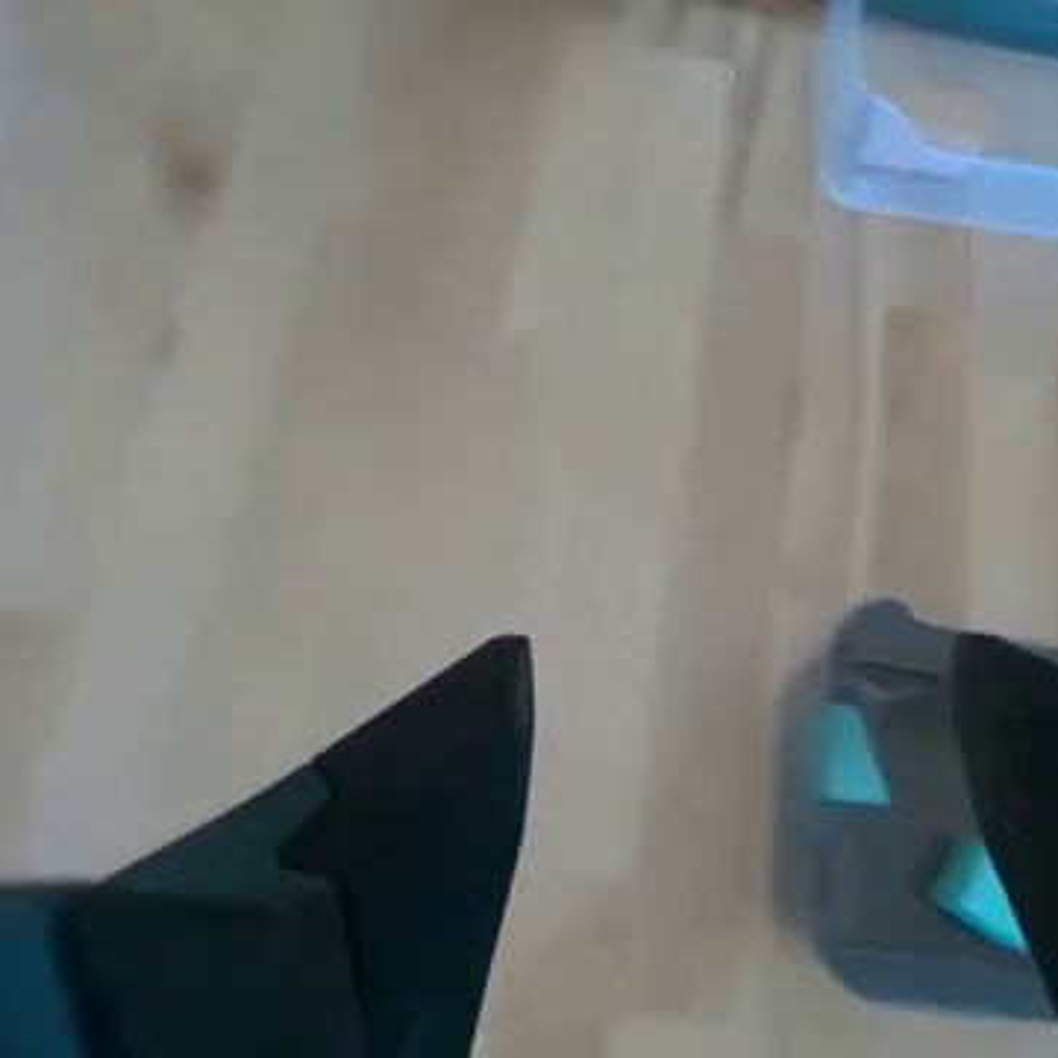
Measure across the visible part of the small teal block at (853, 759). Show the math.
Physical size ≈ 3.9 cm
Edge pixels: (850, 705), (857, 805)
Size in pixels = sqrt((857 - 850)^2 + (805 - 705)^2) = 100 px
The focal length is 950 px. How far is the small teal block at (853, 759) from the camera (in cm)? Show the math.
Distance from the camera = focal length * physical size / size in pixels = 950 * 3.9 / 100 = 37.0 cm
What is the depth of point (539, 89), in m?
0.495
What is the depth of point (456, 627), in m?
0.409
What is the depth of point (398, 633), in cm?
40.5
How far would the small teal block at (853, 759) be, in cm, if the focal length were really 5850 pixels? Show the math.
Distance from the camera = focal length * physical size / size in pixels = 5850 * 3.9 / 100 = 228.2 cm
